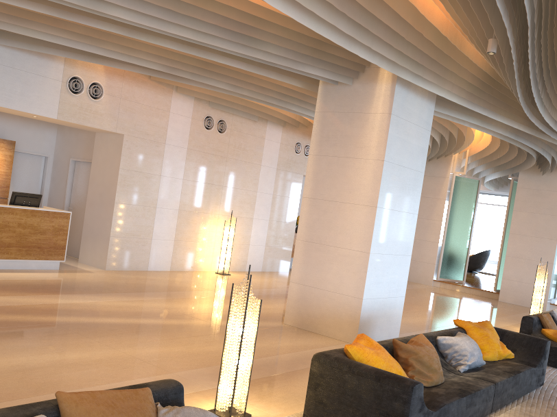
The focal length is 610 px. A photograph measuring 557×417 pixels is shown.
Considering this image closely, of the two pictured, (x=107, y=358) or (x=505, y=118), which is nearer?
(x=107, y=358)

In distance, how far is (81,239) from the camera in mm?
12665

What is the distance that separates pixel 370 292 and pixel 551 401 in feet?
8.59

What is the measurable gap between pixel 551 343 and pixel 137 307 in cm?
594

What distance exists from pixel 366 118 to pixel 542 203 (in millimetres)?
9588

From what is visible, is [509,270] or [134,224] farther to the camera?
[509,270]

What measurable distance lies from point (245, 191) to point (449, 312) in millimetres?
5379

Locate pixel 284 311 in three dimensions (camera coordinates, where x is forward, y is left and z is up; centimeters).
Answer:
(993, -10, -169)

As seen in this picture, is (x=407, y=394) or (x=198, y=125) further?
(x=198, y=125)

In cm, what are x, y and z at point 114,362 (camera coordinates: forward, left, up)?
(576, 156, -146)

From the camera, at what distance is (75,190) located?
509 inches

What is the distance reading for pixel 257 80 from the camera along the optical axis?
10350mm

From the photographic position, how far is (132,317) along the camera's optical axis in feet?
25.7

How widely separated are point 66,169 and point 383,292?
7756 millimetres

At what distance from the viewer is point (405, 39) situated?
279 inches

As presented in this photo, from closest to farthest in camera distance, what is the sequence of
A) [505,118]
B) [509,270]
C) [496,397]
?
1. [496,397]
2. [505,118]
3. [509,270]

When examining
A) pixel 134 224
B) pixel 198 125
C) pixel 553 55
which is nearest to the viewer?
pixel 553 55

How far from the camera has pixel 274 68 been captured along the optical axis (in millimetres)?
8753

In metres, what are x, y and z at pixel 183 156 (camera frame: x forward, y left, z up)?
(12.79, 1.98, 1.08)

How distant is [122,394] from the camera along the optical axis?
10.4ft

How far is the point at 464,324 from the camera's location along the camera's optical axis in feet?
23.1

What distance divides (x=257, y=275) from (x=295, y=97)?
4.80 meters

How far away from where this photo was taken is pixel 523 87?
784cm
